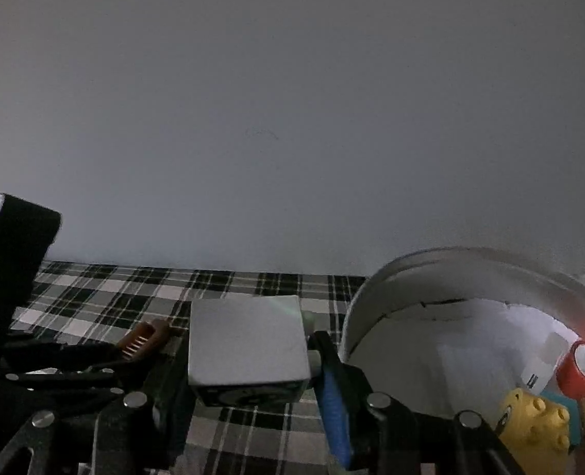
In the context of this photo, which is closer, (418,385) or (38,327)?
(418,385)

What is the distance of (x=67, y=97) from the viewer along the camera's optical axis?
25.3cm

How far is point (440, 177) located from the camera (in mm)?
281

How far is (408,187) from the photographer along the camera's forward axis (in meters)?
0.287

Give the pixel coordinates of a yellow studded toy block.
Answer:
(534, 423)

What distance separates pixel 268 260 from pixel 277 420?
178mm

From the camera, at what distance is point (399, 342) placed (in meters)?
0.219

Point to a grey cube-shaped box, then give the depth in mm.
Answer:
(248, 343), 95 mm

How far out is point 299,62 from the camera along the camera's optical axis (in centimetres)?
24.4

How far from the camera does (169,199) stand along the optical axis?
0.300 metres

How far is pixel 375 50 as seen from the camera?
0.772 ft

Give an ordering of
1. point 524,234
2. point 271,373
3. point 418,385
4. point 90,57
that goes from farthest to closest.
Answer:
point 524,234 → point 90,57 → point 418,385 → point 271,373

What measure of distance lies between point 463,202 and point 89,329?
1.229ft

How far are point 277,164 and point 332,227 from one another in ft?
0.264

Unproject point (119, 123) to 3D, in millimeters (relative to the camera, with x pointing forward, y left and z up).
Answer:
(268, 169, 118)

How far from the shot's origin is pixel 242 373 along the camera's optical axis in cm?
8.8

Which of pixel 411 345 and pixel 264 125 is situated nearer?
pixel 411 345

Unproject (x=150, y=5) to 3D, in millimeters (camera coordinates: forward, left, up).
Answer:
(217, 124, 224)

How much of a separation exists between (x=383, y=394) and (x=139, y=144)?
0.978 feet
